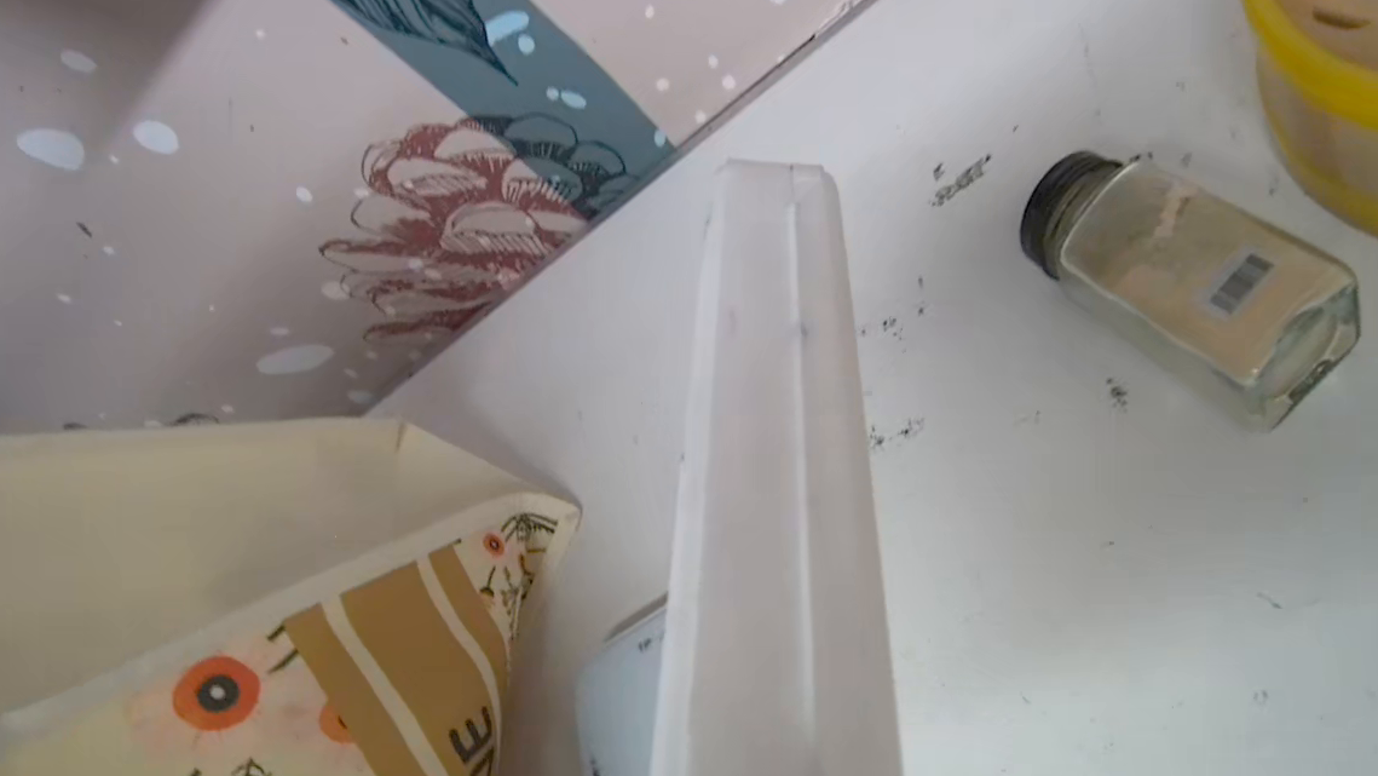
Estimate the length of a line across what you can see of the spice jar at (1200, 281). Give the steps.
Physical size ≈ 11.2 cm
Edges: (1042, 178), (1334, 368)
Size in the image = √((1334 − 1042)² + (368 − 178)²) = 348 px
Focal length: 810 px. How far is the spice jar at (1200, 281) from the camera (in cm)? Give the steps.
Distance from the camera = focal length × physical size ÷ size in the image = 810 × 11.2 ÷ 348 = 26.1 cm
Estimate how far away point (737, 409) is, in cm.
13.2
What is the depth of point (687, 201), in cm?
50.0
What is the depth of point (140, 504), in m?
0.325
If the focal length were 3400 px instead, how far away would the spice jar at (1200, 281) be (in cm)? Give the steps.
Distance from the camera = focal length × physical size ÷ size in the image = 3400 × 11.2 ÷ 348 = 109.4 cm
